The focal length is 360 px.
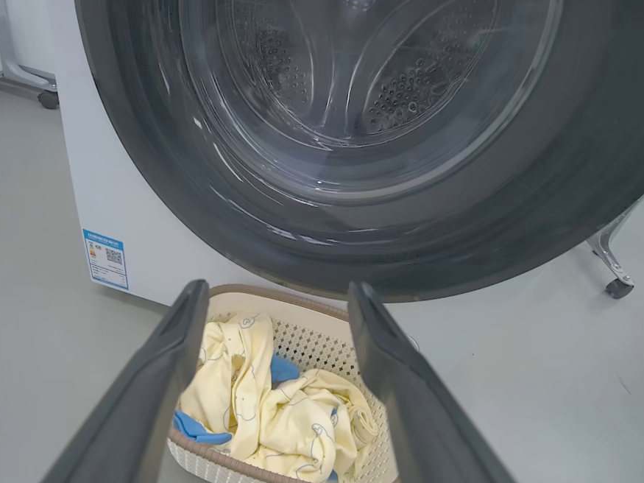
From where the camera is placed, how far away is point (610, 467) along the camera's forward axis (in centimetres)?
60.6

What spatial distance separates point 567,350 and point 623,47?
28.12 inches

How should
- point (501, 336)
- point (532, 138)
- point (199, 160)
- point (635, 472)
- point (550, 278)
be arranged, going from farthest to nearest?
point (550, 278) → point (501, 336) → point (635, 472) → point (199, 160) → point (532, 138)

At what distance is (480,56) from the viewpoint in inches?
12.72

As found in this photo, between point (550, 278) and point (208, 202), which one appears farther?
point (550, 278)

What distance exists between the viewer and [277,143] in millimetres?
411

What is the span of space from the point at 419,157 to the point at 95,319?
533 mm

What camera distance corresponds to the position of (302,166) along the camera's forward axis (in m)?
0.42

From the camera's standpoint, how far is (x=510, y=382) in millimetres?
689

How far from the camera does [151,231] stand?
1.551 feet

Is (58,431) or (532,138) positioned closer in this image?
(532,138)

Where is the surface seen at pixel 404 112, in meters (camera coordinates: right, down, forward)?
(0.083, -0.131, 0.379)

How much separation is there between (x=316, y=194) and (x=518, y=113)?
0.20 metres

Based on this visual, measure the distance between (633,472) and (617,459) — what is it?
0.085 ft

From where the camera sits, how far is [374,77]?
1.222ft

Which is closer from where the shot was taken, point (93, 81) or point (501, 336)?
point (93, 81)

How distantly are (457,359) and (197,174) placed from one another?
431mm

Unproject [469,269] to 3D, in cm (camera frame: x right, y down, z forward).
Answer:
(14.4, 2.8, 37.6)

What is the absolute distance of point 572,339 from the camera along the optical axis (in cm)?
84.5

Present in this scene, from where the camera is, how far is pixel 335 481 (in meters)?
0.43

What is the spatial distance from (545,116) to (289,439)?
16.24 inches

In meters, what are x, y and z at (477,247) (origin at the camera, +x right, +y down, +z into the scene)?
(0.150, 0.006, 0.372)

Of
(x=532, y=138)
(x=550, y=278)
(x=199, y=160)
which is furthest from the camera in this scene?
(x=550, y=278)
